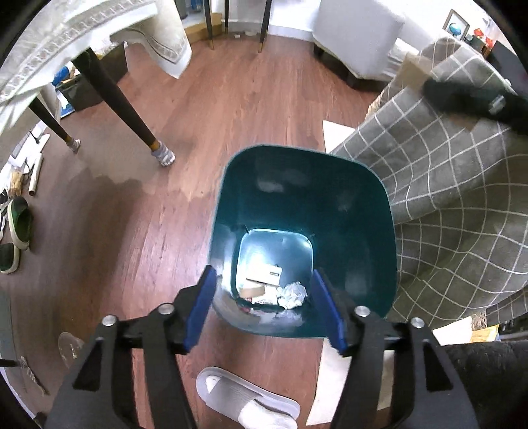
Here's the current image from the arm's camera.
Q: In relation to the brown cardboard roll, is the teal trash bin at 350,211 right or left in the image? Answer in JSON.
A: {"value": "right"}
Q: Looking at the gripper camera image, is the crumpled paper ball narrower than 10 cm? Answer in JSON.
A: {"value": true}
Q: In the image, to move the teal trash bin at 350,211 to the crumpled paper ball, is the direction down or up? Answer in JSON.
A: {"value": "down"}
